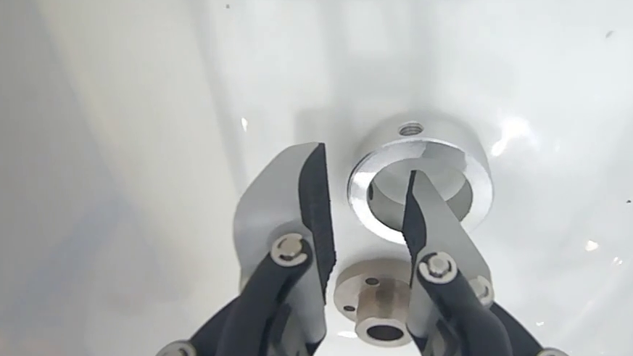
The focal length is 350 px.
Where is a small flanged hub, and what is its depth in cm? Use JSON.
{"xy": [374, 302], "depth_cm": 16.3}
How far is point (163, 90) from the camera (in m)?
0.124
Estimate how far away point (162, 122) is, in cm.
13.3
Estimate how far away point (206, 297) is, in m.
0.212
